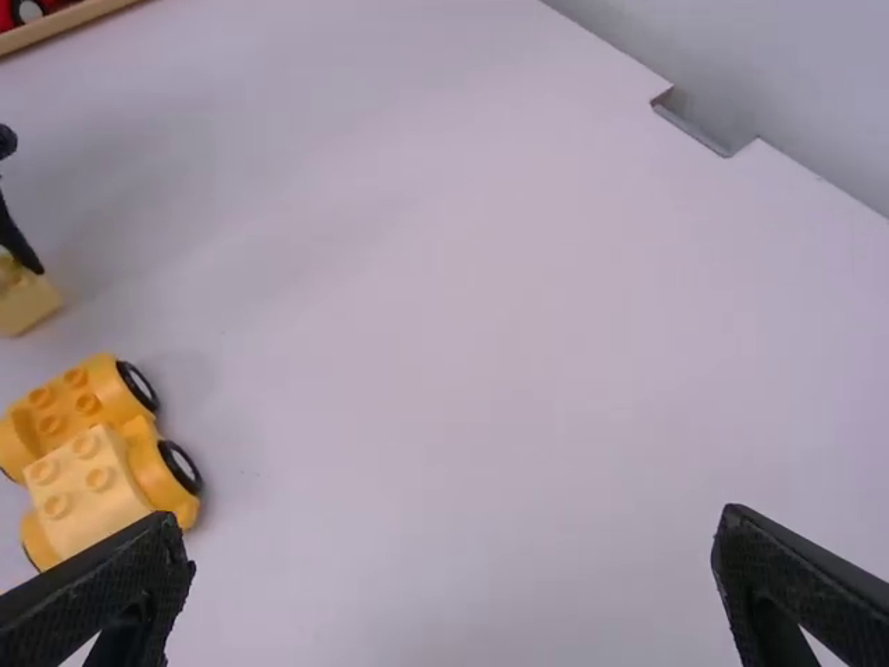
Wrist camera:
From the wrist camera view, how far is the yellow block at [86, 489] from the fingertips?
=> 6.8in
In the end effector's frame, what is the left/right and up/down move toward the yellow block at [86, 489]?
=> 5.3in to the left; 2.6in down
